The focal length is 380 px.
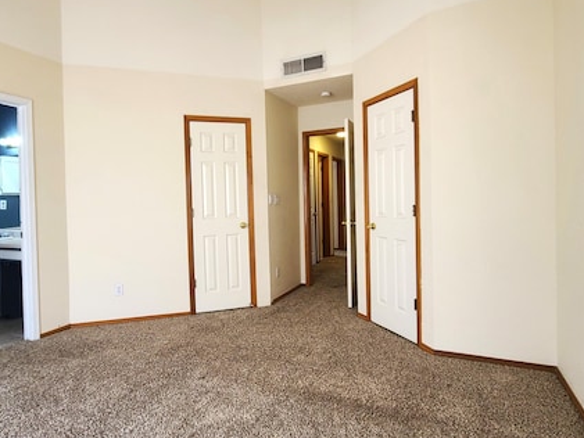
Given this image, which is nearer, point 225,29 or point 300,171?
point 225,29

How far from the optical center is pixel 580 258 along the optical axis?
220cm

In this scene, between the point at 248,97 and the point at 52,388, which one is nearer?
the point at 52,388

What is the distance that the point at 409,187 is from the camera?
316 cm

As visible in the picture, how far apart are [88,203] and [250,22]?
8.29 ft

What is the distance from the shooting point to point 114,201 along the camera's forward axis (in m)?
3.63

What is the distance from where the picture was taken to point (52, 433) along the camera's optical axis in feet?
6.28

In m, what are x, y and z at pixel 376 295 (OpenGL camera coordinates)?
(0.77, -0.71, -3.67)

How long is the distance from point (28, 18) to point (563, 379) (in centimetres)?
483

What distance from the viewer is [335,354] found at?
9.76ft

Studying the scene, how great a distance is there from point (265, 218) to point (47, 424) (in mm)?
2679

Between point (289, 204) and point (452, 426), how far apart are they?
10.3 ft

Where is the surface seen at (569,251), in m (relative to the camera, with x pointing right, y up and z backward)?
(1.61, -0.19, -2.39)

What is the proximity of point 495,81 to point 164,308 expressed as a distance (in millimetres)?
3462

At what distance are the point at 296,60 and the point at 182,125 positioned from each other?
138 cm

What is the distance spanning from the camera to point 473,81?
2.72m

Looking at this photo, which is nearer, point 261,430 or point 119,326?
point 261,430

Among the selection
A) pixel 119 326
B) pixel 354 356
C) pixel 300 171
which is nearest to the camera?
pixel 354 356

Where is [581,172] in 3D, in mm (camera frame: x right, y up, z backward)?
(1525, 252, -2148)

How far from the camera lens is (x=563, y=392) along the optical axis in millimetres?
2424

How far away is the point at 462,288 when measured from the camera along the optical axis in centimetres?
287

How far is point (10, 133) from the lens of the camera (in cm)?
462

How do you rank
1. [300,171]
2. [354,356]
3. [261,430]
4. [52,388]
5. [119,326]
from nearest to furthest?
[261,430]
[52,388]
[354,356]
[119,326]
[300,171]
